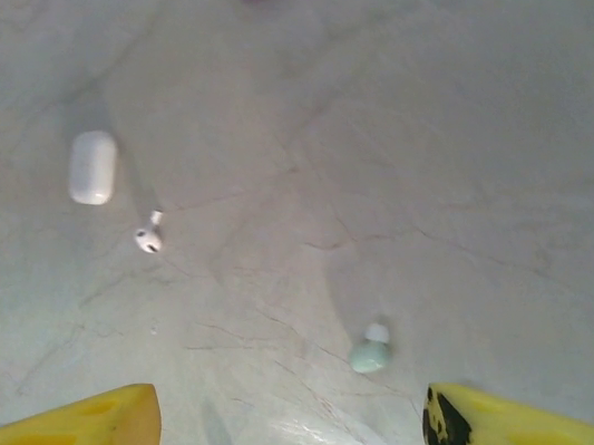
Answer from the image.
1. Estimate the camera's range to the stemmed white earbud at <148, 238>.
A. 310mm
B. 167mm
A.
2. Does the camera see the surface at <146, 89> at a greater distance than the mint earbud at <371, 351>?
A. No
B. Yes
B.
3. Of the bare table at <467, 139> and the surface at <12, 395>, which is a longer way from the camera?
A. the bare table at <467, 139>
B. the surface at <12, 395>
B.
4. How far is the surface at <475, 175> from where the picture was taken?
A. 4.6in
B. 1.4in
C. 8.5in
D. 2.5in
C.
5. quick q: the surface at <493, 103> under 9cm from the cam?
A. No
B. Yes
A.
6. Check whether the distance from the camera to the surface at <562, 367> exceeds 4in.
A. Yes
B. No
A.
